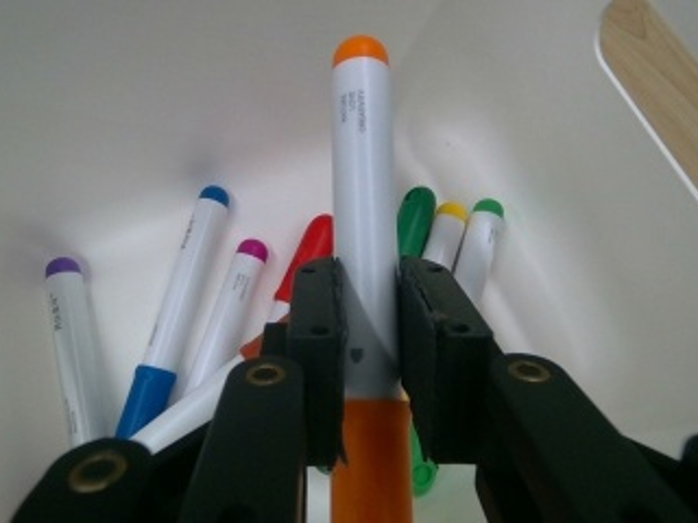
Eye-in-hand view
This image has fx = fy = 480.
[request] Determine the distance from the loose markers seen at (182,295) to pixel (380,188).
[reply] ~5.4 in
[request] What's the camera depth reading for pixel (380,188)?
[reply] ~3.9 in
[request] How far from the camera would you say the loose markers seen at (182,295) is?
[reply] ~8.1 in
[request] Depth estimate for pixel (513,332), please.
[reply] ~8.7 in
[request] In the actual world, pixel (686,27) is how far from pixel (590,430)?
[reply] ~5.3 in
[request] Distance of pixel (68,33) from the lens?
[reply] ~5.4 in
